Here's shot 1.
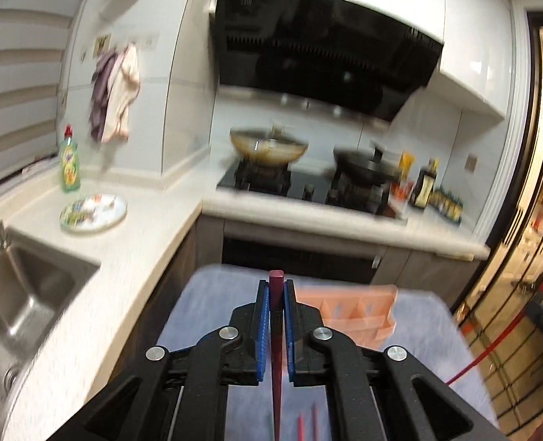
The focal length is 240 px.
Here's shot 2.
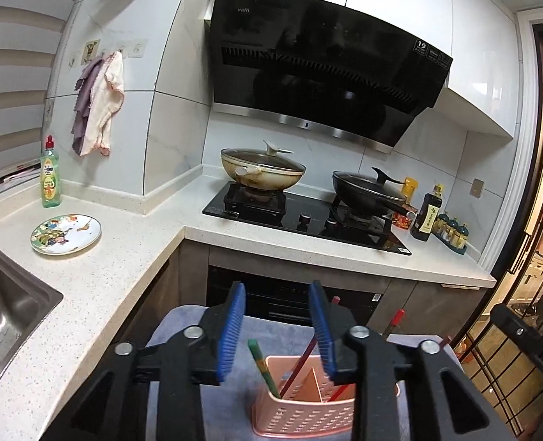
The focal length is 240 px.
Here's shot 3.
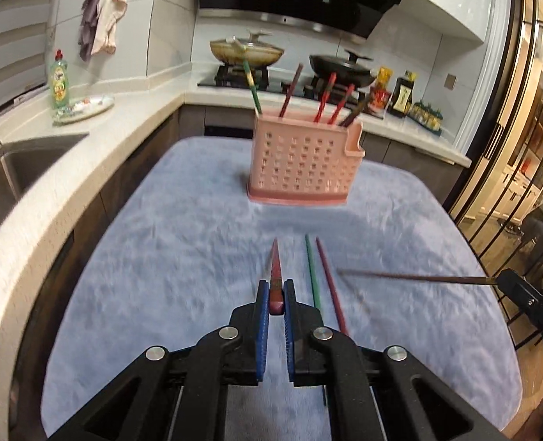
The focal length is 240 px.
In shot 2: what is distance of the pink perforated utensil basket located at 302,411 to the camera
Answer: Approx. 19.8 centimeters.
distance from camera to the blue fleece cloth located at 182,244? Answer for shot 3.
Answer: Approx. 30.6 centimeters.
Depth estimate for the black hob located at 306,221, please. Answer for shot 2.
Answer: Approx. 79.6 centimeters.
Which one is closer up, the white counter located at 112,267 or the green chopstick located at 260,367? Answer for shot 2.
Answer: The green chopstick.
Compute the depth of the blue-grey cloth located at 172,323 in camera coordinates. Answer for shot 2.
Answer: Approx. 40.9 centimeters.
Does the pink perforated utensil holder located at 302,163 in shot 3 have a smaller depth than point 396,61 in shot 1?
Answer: Yes.
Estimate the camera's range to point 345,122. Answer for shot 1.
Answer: Approx. 115.0 centimeters.
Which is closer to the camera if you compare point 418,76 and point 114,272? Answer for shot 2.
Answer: Point 114,272.
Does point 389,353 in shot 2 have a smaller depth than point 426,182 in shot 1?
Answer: Yes.
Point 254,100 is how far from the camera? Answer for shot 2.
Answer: Approx. 96.6 centimeters.
